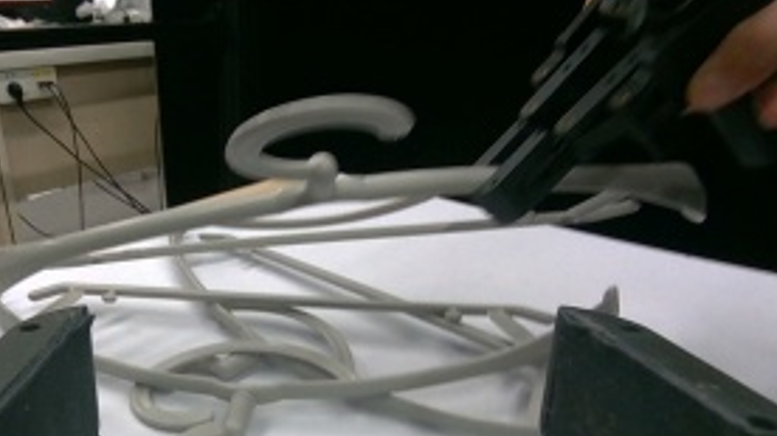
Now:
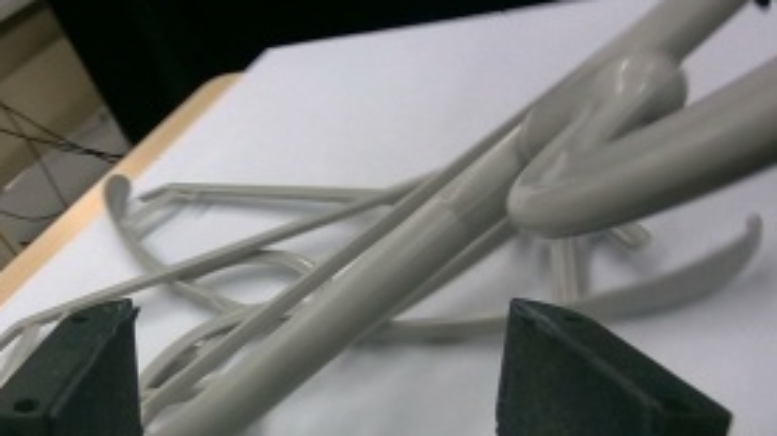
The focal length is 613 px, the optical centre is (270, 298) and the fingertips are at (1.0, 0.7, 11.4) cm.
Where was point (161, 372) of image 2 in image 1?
[182, 364]
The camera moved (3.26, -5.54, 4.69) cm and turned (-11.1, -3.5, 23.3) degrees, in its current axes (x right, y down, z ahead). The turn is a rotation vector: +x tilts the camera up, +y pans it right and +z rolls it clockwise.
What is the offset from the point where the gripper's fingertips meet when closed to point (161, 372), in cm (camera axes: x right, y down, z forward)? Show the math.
In image 1: (182, 364)
Lens distortion: small
With the camera's turn undone = (182, 364) rotated by (11.1, 3.5, -23.3) degrees = (229, 270)
Shift in y = 270 - 372 = -102 px
Pixels from centre = 270 - 298 = -28 px
Depth = (focal length * move down - pixels from centre * move ahead) / shift = (613 * (-5.54) - (-28) * 4.69) / (-102) = (-3396.02 - (-131.32)) / (-102) = -3264.7 / (-102) = 32.0 cm
Right of the camera = (x - centre x) * depth / focal length = (161 - 270) * 32.0 / 613 = -5.7 cm
Down from the camera = (y - centre y) * depth / focal length = (372 - 298) * 32.0 / 613 = 3.9 cm
Offset = (right, down, depth) - fingertips = (-5.7, 3.9, 32.0) - (1.0, 0.7, 11.4) = (-6.7, 3.2, 20.6) cm
Between the fingers? no
